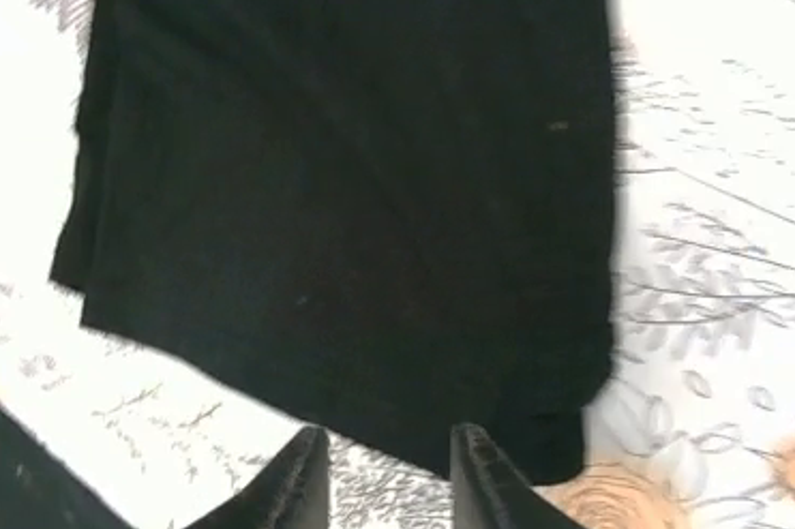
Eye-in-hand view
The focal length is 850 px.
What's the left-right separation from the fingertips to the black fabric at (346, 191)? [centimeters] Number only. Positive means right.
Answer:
-1.4
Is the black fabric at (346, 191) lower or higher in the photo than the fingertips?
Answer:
higher
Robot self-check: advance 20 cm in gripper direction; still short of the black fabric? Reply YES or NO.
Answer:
NO
